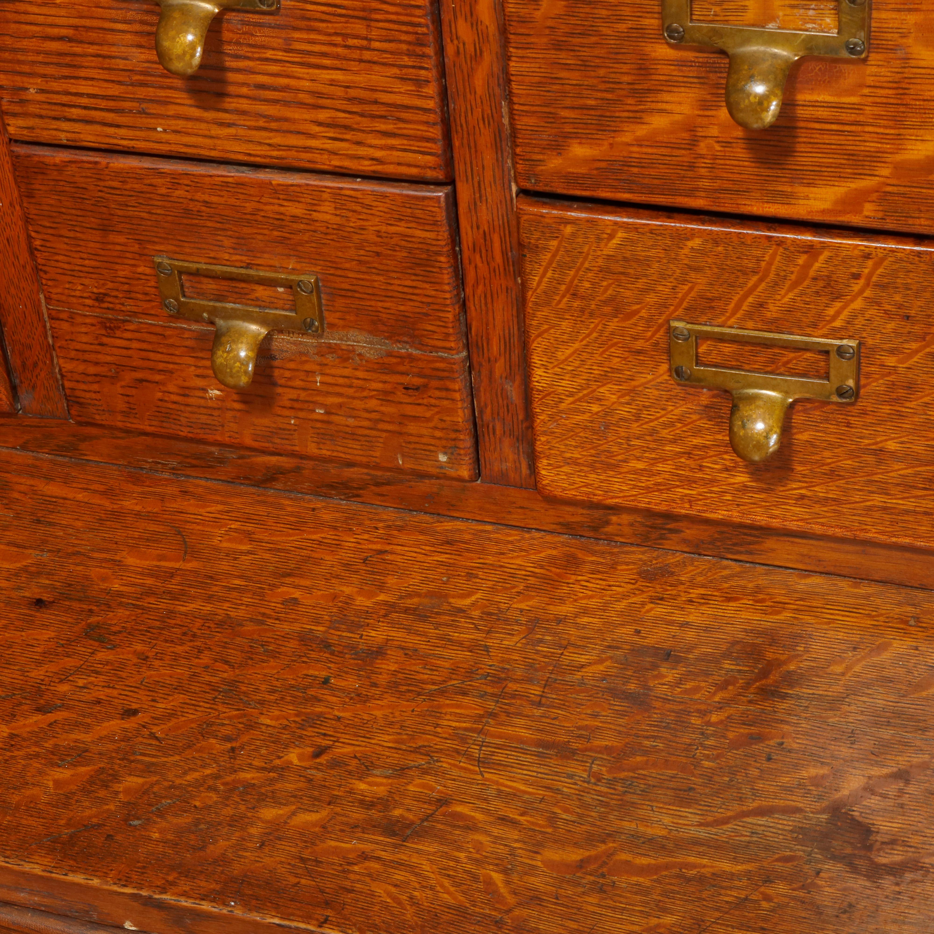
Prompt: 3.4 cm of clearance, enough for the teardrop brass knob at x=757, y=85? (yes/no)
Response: Yes

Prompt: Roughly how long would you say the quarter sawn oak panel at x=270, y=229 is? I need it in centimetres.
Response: About 18.0 cm

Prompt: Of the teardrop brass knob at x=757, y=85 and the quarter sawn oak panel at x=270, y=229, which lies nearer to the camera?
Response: The teardrop brass knob

